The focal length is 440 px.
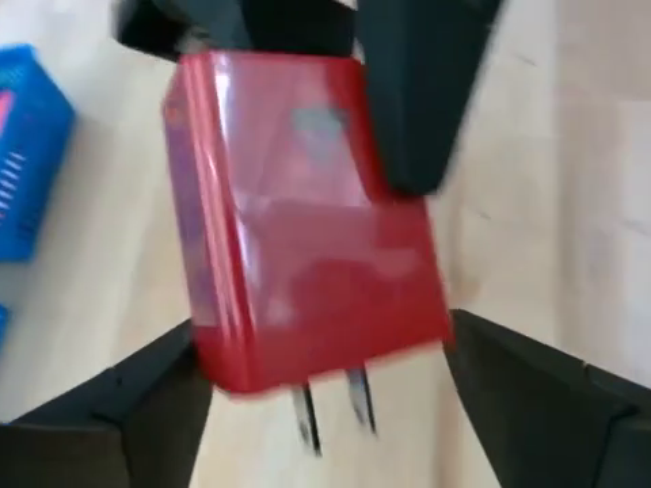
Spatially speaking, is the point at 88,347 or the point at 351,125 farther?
the point at 88,347

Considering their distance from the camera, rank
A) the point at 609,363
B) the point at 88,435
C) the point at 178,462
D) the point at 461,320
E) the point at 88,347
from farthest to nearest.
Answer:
the point at 88,347
the point at 609,363
the point at 461,320
the point at 178,462
the point at 88,435

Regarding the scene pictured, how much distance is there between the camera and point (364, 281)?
0.269ft

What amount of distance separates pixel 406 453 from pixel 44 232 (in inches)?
11.54

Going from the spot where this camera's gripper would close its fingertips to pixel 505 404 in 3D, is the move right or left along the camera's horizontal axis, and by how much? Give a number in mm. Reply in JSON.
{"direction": "right", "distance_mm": 32}

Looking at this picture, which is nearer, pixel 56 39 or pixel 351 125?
pixel 351 125

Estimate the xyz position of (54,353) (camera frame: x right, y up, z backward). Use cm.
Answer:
(-18.0, -7.3, -27.5)

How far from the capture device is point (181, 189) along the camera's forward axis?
0.083 meters

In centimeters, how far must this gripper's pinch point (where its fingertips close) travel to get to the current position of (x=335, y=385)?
12.9

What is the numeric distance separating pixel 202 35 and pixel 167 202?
194 millimetres

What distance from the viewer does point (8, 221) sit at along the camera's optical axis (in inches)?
10.66

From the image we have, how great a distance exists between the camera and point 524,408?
0.258 feet

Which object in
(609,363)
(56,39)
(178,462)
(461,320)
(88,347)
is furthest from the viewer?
(56,39)

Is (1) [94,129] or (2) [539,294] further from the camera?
(1) [94,129]

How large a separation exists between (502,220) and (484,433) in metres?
0.165

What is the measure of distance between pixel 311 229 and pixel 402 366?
162mm

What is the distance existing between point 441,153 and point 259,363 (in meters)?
0.054

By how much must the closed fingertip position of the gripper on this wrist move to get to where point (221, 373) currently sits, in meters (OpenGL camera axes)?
(-0.019, -0.003, 0.034)

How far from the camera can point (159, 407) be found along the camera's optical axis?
0.221ft

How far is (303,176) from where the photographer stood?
0.262 feet

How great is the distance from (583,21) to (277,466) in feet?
0.988

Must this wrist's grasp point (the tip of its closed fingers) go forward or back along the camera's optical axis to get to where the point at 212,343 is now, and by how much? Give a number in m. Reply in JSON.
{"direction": "back", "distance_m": 0.032}

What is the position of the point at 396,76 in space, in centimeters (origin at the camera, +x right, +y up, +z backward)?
(1.3, 3.0, -8.1)

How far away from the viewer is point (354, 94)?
85 millimetres

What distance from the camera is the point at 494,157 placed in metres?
0.249

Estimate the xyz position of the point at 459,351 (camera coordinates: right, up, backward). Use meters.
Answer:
(0.030, -0.024, -0.101)

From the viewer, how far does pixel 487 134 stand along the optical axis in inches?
10.04
